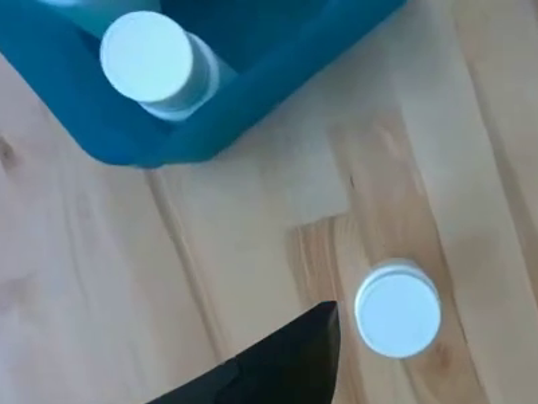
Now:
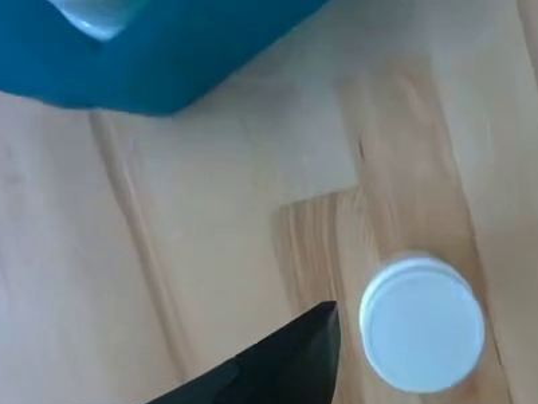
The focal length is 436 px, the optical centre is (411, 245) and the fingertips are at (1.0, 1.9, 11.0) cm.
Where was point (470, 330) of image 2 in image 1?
[430, 313]
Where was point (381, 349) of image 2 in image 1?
[370, 329]
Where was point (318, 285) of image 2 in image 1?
[323, 288]
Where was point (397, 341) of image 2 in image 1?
[381, 323]
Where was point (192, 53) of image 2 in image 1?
[226, 121]
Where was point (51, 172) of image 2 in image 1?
[114, 210]
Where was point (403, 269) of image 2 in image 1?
[384, 273]
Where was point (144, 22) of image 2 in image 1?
[204, 107]
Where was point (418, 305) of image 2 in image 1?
[394, 298]
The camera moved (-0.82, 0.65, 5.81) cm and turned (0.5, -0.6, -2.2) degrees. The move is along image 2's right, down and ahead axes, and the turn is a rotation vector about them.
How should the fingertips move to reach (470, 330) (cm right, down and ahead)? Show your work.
In image 1: (430, 313)
Lens distortion: small
Corrected for the turn = (430, 313) rotated by (-0.5, 0.6, 2.2) degrees = (432, 318)
Disparity in x = 432 - 470 = -38 px
Pixels from centre = 432 - 411 = 21 px
Depth = (focal length * move right - pixels from centre * move ahead) / disparity = (436 * (-0.82) - 21 * 5.81) / (-38) = (-357.52 - 122.01) / (-38) = -479.53 / (-38) = 12.6 cm
Right of the camera = (x - centre x) * depth / focal length = (470 - 411) * 12.6 / 436 = 1.7 cm
Down from the camera = (y - centre y) * depth / focal length = (330 - 245) * 12.6 / 436 = 2.5 cm
From the fingertips = (right, down, depth) - fingertips = (1.7, 2.5, 12.6) - (1.0, 1.9, 11.0) = (0.7, 0.6, 1.6) cm
Between the fingers? maybe
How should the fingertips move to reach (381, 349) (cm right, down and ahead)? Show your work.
In image 1: (370, 329)
Lens distortion: small
Corrected for the turn = (370, 329) rotated by (-0.5, 0.6, 2.2) degrees = (371, 331)
Disparity in y = 331 - 349 = -18 px
Pixels from centre = 331 - 245 = 86 px
Depth = (focal length * move down - pixels from centre * move ahead) / disparity = (436 * 0.65 - 86 * 5.81) / (-18) = (283.4 - 499.66) / (-18) = -216.26 / (-18) = 12.0 cm
Right of the camera = (x - centre x) * depth / focal length = (381 - 411) * 12.0 / 436 = -0.8 cm
Down from the camera = (y - centre y) * depth / focal length = (349 - 245) * 12.0 / 436 = 2.9 cm
From the fingertips = (right, down, depth) - fingertips = (-0.8, 2.9, 12.0) - (1.0, 1.9, 11.0) = (-1.8, 1.0, 1.0) cm
Between the fingers? maybe
